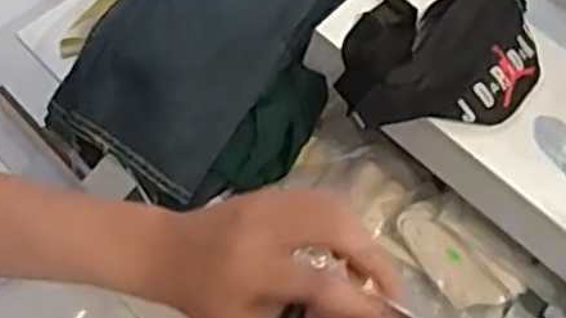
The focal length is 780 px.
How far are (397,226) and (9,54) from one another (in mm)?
889

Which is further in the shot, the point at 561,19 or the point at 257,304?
the point at 561,19

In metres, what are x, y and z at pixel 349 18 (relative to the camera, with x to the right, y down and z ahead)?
(0.099, -0.211, 1.156)

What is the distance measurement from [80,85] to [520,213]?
662 mm

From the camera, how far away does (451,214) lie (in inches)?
48.75

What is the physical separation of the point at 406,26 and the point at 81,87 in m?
0.495

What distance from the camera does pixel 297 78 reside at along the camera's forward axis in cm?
122.5

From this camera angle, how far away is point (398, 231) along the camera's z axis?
1231 millimetres

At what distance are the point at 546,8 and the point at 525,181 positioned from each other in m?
0.304

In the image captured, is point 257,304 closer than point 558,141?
Yes

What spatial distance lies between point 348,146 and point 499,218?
30.3cm

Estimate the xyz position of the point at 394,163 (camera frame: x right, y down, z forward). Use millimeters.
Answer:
(183, 6, 1306)

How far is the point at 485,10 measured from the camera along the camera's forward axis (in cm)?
114.3

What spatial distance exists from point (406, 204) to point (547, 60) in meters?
0.311

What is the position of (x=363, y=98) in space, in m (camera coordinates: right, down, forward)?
(0.116, -0.089, 1.132)

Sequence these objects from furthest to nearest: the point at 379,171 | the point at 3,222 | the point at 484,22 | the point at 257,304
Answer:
1. the point at 379,171
2. the point at 484,22
3. the point at 3,222
4. the point at 257,304

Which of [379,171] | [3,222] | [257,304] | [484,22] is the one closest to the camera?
[257,304]

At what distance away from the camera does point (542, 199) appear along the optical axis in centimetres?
109.7

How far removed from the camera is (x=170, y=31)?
1.179 m

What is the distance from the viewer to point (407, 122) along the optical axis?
109.8 centimetres

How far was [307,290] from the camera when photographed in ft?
1.233

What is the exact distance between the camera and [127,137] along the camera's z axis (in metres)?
1.138
